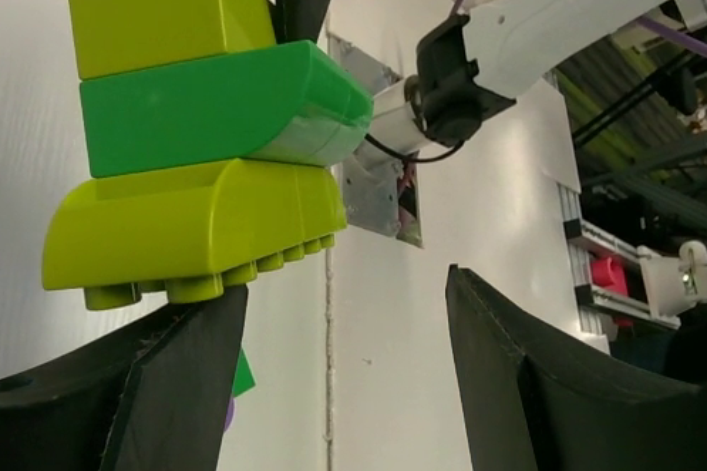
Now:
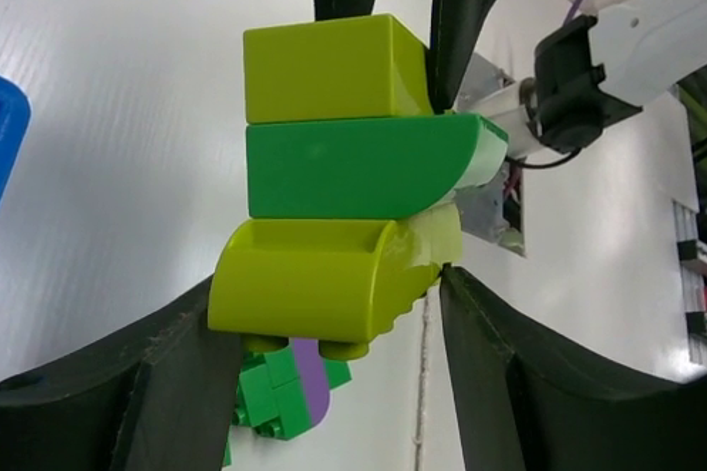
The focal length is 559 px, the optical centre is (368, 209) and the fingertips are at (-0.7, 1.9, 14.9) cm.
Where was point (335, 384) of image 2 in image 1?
[241, 390]
